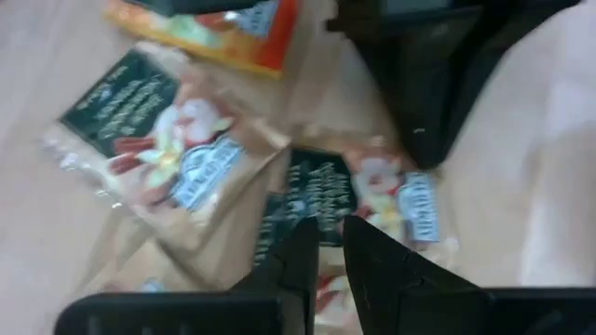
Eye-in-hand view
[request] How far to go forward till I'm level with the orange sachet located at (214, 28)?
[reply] 46 millimeters
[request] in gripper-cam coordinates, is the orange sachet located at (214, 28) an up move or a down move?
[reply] up
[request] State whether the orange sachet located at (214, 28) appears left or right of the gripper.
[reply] left
